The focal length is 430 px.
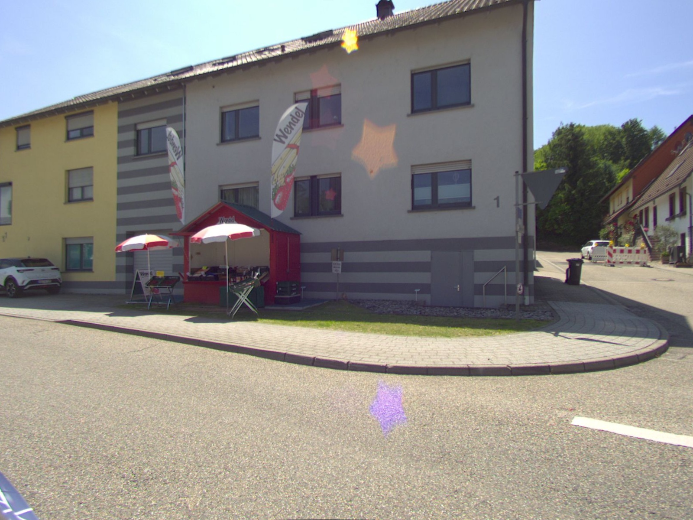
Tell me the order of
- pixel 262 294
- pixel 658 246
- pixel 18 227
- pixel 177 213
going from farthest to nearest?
pixel 658 246, pixel 18 227, pixel 177 213, pixel 262 294

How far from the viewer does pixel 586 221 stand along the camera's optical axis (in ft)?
177

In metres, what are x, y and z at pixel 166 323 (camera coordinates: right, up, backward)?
(-4.04, -1.39, -9.58)

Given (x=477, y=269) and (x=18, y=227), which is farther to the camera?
(x=18, y=227)

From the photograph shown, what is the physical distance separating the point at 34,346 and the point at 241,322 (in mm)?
3823

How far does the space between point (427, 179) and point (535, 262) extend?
17.4 feet

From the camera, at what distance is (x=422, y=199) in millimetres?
12693

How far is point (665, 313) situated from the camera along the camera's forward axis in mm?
10308

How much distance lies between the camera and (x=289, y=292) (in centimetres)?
1177

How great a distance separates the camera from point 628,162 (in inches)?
3004

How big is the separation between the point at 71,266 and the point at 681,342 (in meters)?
20.8

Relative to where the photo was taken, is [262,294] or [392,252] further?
[392,252]

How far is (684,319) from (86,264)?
66.4 ft

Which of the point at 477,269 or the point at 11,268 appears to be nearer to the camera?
the point at 477,269

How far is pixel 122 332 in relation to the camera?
28.7 feet

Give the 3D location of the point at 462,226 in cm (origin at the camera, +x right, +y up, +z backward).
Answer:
(319, 88, -1199)

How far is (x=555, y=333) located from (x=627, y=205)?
39.5 m

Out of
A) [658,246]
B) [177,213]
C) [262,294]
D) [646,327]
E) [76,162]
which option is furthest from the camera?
[658,246]

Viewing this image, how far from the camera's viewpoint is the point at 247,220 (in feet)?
40.8

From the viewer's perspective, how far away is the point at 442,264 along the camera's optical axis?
12.2 meters

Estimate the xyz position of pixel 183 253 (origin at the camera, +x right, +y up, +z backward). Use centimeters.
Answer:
(-505, 20, -1326)

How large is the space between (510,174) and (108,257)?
15.2 m

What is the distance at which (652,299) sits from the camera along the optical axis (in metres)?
12.8
